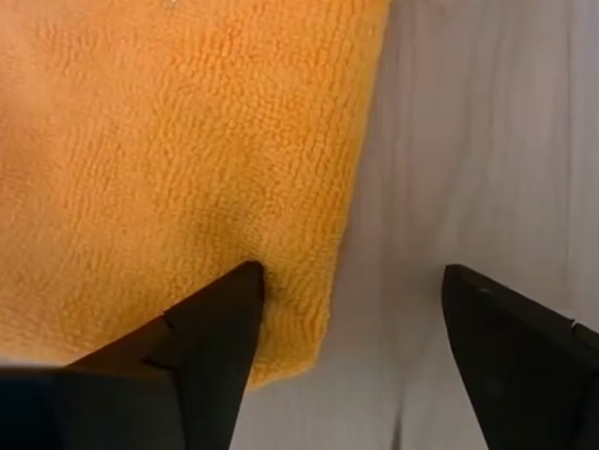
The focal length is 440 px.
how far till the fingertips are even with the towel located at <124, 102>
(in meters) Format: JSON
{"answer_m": 0.016}
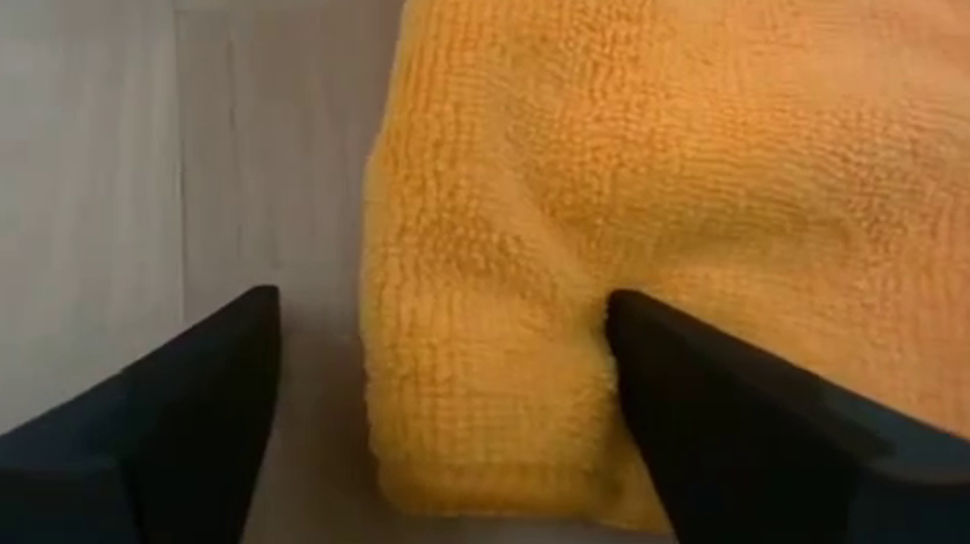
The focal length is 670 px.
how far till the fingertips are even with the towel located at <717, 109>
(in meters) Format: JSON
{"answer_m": 0.020}
